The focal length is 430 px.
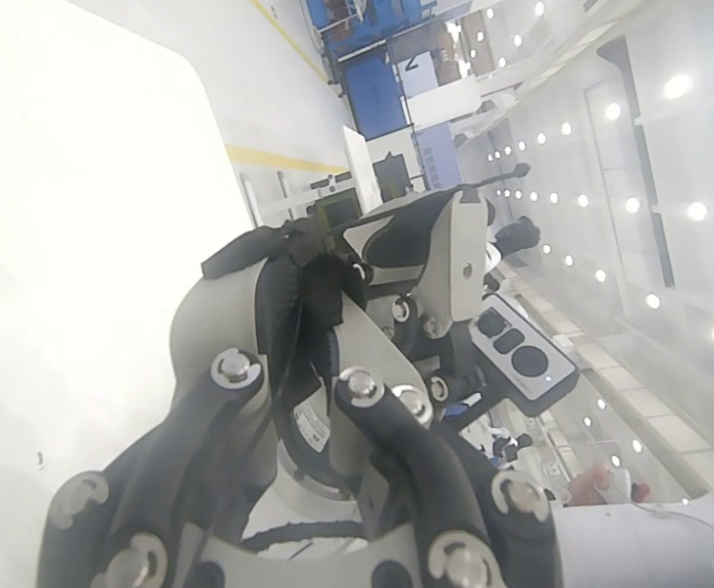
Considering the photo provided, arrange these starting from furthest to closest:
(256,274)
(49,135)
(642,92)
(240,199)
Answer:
(642,92) → (240,199) → (49,135) → (256,274)

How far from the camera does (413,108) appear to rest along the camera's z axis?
18.924ft

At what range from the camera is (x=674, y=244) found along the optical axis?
573.7 cm

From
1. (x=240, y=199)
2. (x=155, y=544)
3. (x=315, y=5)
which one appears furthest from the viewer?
(x=315, y=5)

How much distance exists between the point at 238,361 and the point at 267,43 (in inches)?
161.22

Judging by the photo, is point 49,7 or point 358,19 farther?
point 358,19

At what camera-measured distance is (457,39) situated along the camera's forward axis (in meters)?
6.06

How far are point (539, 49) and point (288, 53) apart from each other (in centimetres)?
373.9

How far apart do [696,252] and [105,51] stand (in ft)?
21.28

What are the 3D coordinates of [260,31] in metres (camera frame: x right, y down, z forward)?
(-0.804, -2.145, 3.387)

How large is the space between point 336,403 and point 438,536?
0.03 meters

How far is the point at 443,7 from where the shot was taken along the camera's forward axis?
16.530ft

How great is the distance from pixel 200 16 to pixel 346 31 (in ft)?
10.62

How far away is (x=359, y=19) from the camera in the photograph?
5.03 m

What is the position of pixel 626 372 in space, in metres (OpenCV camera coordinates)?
(3.599, 1.044, 6.483)

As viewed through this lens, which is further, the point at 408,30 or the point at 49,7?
the point at 408,30

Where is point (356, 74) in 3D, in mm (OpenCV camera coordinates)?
(-40, -2755, 5359)

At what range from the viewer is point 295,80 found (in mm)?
4088

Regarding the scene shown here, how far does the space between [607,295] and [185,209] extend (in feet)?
23.64

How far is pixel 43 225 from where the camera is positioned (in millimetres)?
330

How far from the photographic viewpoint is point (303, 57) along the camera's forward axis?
4.53m

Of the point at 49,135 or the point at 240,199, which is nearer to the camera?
the point at 49,135

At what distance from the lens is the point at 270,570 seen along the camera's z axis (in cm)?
6.5
